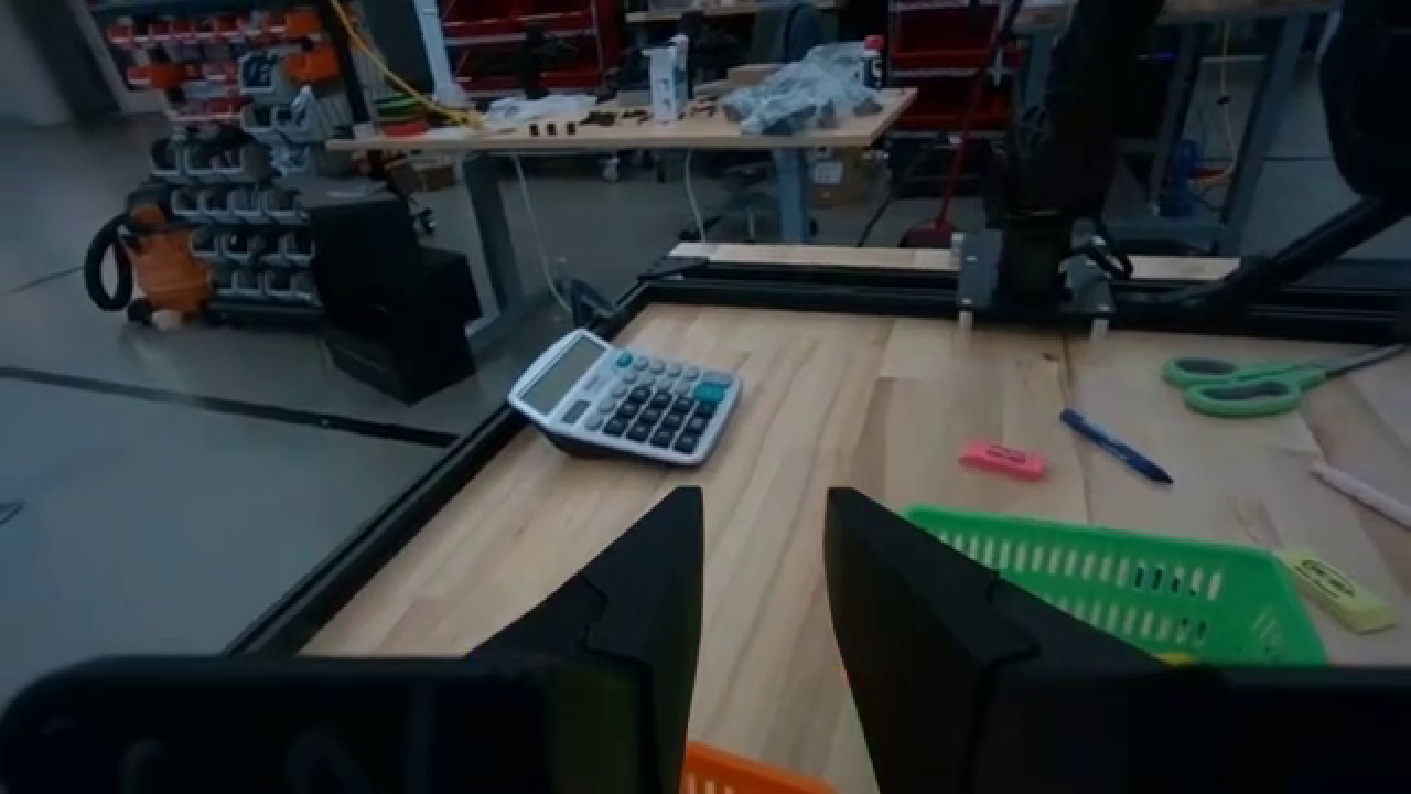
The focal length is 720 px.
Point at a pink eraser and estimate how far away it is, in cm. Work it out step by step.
Position in the image: (986, 455)
Edges: (964, 450), (1043, 469)
Apparent size = √((1043 − 964)² + (469 − 450)²) = 81 px
Physical size ≈ 4.8 cm
Distance = focal length × physical size ÷ apparent size = 720 × 4.8 ÷ 81 = 42.7 cm
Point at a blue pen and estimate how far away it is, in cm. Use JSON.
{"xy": [1074, 420], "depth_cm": 47.7}
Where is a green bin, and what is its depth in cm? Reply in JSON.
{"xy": [1187, 596], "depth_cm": 30.4}
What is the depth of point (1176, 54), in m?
2.808
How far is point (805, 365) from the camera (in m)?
0.583
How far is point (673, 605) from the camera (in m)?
0.072
